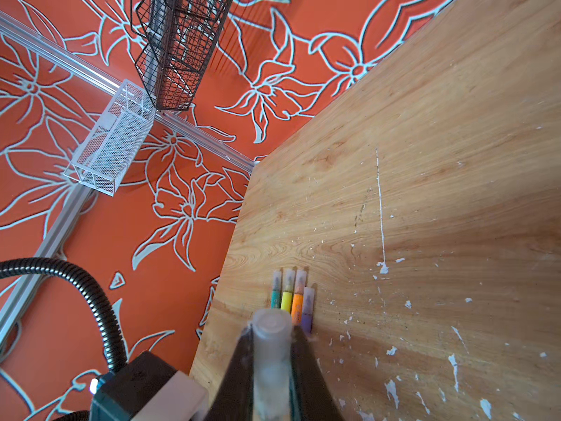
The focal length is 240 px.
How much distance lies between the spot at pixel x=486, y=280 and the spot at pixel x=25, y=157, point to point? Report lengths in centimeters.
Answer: 90.7 cm
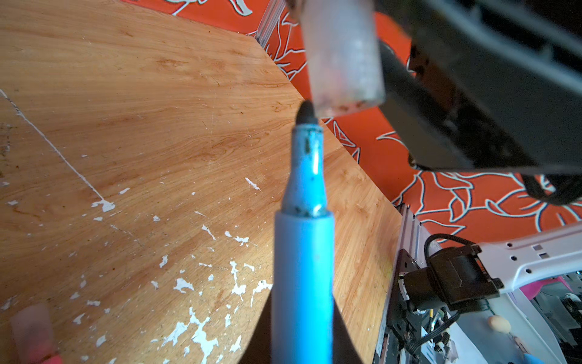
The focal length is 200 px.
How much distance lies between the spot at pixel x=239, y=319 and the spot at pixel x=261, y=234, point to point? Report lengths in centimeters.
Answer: 9.8 cm
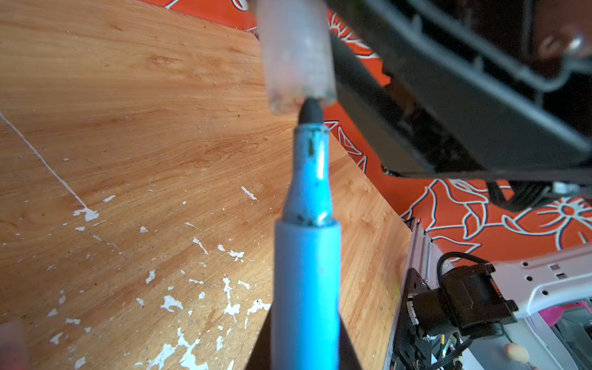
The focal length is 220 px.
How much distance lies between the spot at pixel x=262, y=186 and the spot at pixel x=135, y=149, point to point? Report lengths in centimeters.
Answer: 17.0 cm
